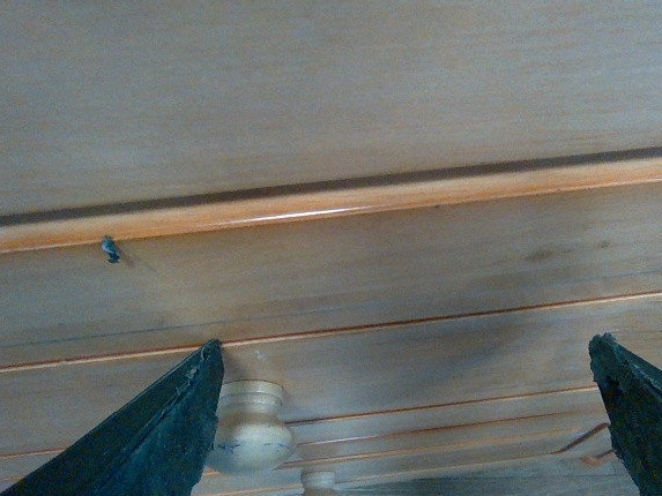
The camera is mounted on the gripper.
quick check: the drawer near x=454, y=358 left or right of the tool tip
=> right
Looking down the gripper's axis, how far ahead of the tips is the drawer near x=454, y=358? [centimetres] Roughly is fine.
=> about 1 cm
